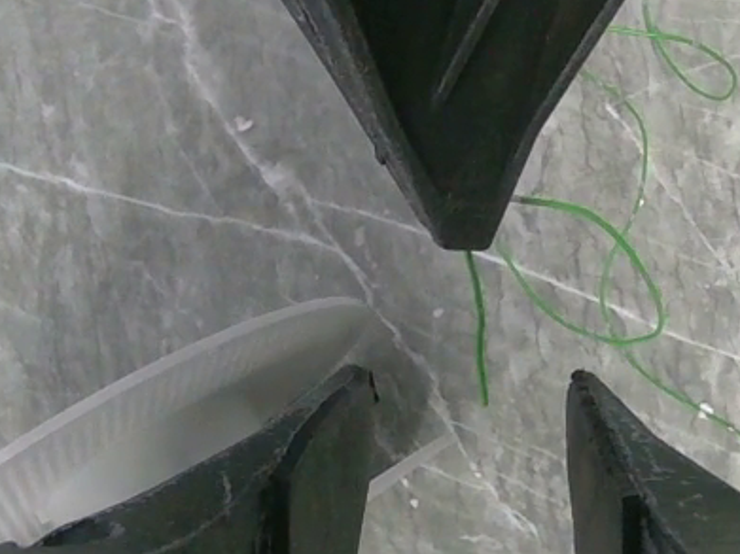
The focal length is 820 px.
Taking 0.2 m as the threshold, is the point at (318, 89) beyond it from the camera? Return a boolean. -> true
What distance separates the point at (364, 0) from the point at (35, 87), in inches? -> 16.0 in
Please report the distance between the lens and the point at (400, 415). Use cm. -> 40.0 cm
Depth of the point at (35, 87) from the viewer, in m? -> 0.485 m
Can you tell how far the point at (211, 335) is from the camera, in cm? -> 44.2 cm
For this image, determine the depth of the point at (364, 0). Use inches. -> 5.0 in
